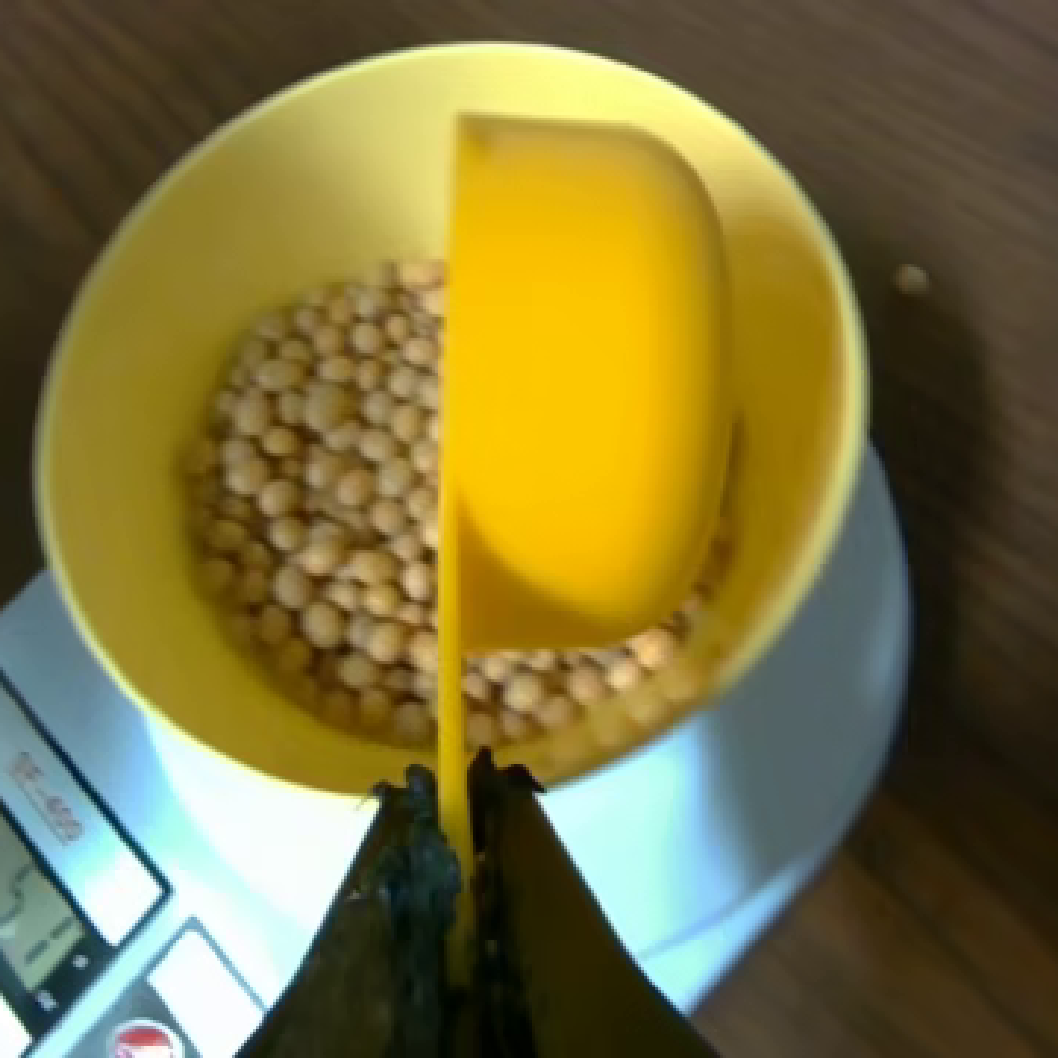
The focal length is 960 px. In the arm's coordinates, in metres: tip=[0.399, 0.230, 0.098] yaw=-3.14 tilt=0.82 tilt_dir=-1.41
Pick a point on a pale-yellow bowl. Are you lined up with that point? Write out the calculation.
Pale-yellow bowl: at (304, 195)
Where the gripper would land, going straight down: (518, 890)
Gap right in the picture ≈ -0.029 m
Gap up in the picture ≈ 0.113 m
Picture right, in the arm's axes = (cos(yaw), sin(yaw)) = (cos(-3.14), sin(-3.14)) = (-1.000, -0.002)
Picture up, in the arm's axes = (-sin(yaw), cos(yaw)) = (0.002, -1.000)
Move = gap right * picture right + gap up * picture up = -0.029 * (-1.000, -0.002) + 0.113 * (0.002, -1.000) = (0.029, -0.113) m
New position = tip + move = (0.399, 0.230) + (0.029, -0.113) = (0.428, 0.117) m
Length of the move = sqrt(0.029^2 + (-0.113)^2) = 0.117 m
Lined up (within 0.02 m)? 0.117 >= 0.02, so no
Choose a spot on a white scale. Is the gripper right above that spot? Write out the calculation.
White scale: at (80, 894)
Where the gripper would land, going straight down: (518, 890)
Gap right in the picture ≈ -0.086 m
Gap up in the picture ≈ -0.003 m
Picture right, in the arm's axes = (cos(yaw), sin(yaw)) = (cos(-3.14), sin(-3.14)) = (-1.000, -0.002)
Picture up, in the arm's axes = (-sin(yaw), cos(yaw)) = (0.002, -1.000)
Move = gap right * picture right + gap up * picture up = -0.086 * (-1.000, -0.002) + (-0.003) * (0.002, -1.000) = (0.086, 0.003) m
New position = tip + move = (0.399, 0.230) + (0.086, 0.003) = (0.485, 0.233) m
Length of the move = sqrt(0.086^2 + 0.003^2) = 0.086 m
Lined up (within 0.02 m)? 0.086 >= 0.02, so no
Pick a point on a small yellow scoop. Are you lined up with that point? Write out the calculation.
Small yellow scoop: at (586, 289)
Where the gripper would land, going straight down: (518, 890)
Gap right in the picture ≈ 0.018 m
Gap up in the picture ≈ 0.049 m
Picture right, in the arm's axes = (cos(yaw), sin(yaw)) = (cos(-3.14), sin(-3.14)) = (-1.000, -0.002)
Picture up, in the arm's axes = (-sin(yaw), cos(yaw)) = (0.002, -1.000)
Move = gap right * picture right + gap up * picture up = 0.018 * (-1.000, -0.002) + 0.049 * (0.002, -1.000) = (-0.018, -0.049) m
New position = tip + move = (0.399, 0.230) + (-0.018, -0.049) = (0.381, 0.181) m
Length of the move = sqrt((-0.018)^2 + (-0.049)^2) = 0.052 m
Lined up (within 0.02 m)? 0.052 >= 0.02, so no
